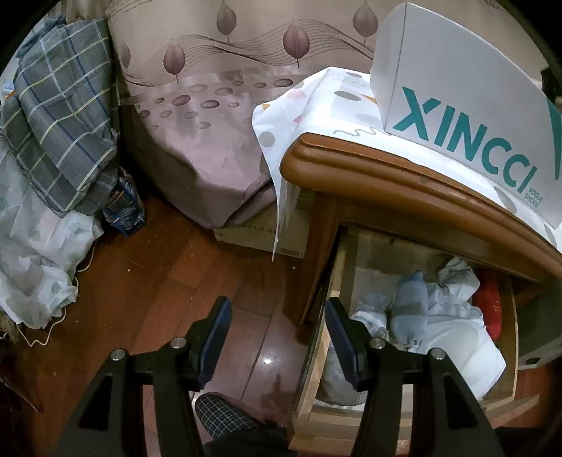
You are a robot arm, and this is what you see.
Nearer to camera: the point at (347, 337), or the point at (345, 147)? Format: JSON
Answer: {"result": "point at (347, 337)"}
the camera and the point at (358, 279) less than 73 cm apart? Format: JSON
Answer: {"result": true}
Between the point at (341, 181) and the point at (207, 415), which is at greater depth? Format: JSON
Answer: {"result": "point at (207, 415)"}
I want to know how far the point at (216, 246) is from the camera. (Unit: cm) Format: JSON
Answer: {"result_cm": 67.4}
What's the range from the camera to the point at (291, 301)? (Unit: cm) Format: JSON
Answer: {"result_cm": 57.4}
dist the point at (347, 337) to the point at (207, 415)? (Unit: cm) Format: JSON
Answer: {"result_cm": 46.9}
